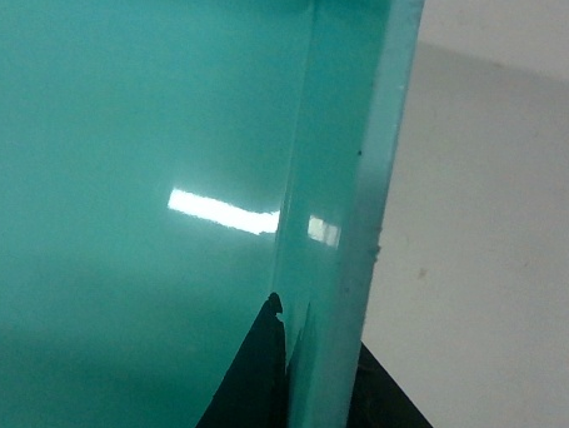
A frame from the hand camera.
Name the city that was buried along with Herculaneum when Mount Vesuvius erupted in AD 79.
Pompeii was buried along with Herculaneum.

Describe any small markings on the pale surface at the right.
a few faint brownish specks

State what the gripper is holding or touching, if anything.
seemingly the rim of a teal plastic container

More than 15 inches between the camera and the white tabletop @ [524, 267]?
No

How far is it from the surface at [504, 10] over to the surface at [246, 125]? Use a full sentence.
The surface at [504, 10] and the surface at [246, 125] are 4.0 inches apart.

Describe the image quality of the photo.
grainy and slightly soft

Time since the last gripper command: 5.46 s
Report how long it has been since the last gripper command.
It has been 5.46 seconds since the last gripper command.

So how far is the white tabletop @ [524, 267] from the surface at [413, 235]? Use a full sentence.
The segment joining the white tabletop @ [524, 267] and the surface at [413, 235] has a length of 1.5 inches.

